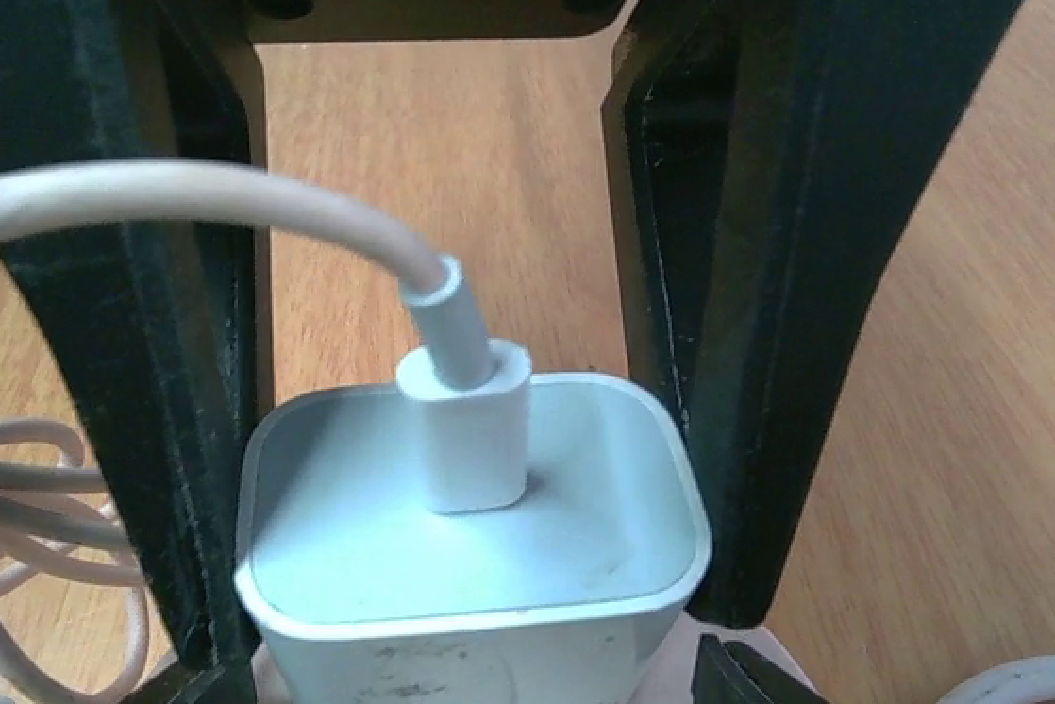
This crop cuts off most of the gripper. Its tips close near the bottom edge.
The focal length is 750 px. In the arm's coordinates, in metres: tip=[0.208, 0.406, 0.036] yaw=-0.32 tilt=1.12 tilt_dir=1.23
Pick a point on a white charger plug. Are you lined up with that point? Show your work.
White charger plug: pixel (472, 542)
Where the gripper would land if lowered straight down: (471, 686)
Gap right in the picture ≈ -0.001 m
Gap up in the picture ≈ 0.000 m
Picture right, in the arm's axes = (cos(yaw), sin(yaw)) = (cos(-0.32), sin(-0.32)) = (0.949, -0.315)
Picture up, in the arm's axes = (-sin(yaw), cos(yaw)) = (0.315, 0.949)
Move = gap right × picture right + gap up × picture up = -0.001 × (0.949, -0.315) + 0.000 × (0.315, 0.949) = (-0.001, 0.000) m
Goal = tip + move = (0.208, 0.406) + (-0.001, 0.000) = (0.207, 0.406) m
Distance to move = √((-0.001)² + 0.000²) = 0.001 m
Lined up (within 0.02 m)? 0.001 < 0.02, so yes
